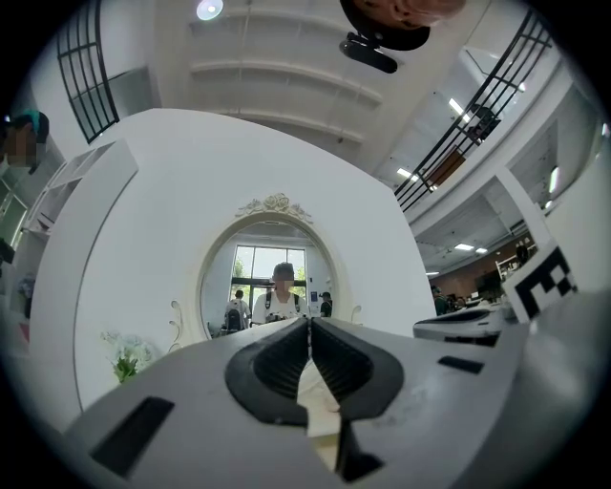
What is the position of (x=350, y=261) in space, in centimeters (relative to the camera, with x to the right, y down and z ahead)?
(18.4, 7.1, 57.9)

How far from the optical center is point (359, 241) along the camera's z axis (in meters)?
0.650

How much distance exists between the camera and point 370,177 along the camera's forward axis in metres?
1.039

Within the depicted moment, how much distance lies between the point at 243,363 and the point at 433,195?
11.191ft

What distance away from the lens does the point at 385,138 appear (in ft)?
10.799

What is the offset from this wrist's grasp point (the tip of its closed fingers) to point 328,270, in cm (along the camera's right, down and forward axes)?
(7.8, 4.9, 43.0)

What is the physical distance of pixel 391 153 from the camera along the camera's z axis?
11.522 feet

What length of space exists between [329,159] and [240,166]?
2.145 ft

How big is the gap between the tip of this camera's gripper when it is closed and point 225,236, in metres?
0.493

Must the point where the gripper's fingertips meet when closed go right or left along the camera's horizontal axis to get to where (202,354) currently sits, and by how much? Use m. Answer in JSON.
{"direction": "left", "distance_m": 0.057}

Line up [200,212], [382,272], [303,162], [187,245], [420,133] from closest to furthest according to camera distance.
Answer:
[187,245] < [200,212] < [382,272] < [303,162] < [420,133]

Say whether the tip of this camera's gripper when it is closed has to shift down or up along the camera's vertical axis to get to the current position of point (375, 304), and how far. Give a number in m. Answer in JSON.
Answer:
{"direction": "down", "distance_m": 0.187}

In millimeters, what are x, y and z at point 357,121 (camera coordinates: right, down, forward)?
(1449, -3488, 3218)

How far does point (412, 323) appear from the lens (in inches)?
20.88

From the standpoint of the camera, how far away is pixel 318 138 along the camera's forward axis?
3.721 metres

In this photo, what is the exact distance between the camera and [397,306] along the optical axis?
1.793 feet

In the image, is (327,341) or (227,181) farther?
(227,181)

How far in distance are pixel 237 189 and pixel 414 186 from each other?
399.5 centimetres

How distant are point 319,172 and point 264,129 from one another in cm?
68.8

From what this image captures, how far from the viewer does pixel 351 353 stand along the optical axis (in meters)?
0.061

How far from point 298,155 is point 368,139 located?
4.154 meters

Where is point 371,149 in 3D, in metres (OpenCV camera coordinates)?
(2.007, -2.919, 3.719)

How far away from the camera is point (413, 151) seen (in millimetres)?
3371

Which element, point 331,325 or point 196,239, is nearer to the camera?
point 331,325

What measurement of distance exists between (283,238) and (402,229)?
75.9cm

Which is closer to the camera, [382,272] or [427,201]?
[382,272]

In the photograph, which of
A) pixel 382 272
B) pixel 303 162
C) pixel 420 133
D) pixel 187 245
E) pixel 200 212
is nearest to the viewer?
pixel 187 245
